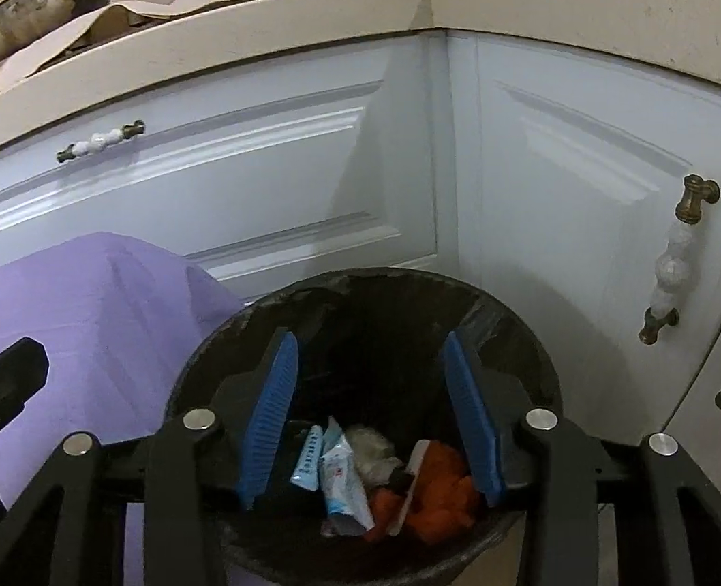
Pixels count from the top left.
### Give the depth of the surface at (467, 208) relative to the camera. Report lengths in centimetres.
53.1 cm.

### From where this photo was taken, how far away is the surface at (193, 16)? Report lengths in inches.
13.2 in.

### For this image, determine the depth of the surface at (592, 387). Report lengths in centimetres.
34.6 cm.

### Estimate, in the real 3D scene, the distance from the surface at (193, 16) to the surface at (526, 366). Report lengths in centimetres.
44.2 cm.

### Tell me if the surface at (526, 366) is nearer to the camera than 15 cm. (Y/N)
N.

